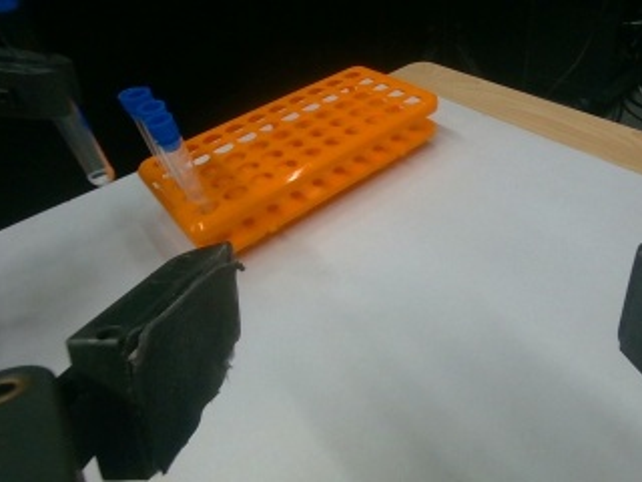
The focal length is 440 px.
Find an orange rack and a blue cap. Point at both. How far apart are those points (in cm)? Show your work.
Orange rack: pixel (283, 157), depth ≈ 34.7 cm
Blue cap: pixel (133, 95), depth ≈ 28.4 cm
Difference in the image plane ≈ 9.0 cm
Depth difference = 34.7 − 28.4 = 6.3 cm
Total distance = √(difference in the image plane² + depth difference²) = √(9.0² + 6.3²) = 11.0 cm
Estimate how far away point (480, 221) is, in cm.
33.8
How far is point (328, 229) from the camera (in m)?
0.350
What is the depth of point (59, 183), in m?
0.795
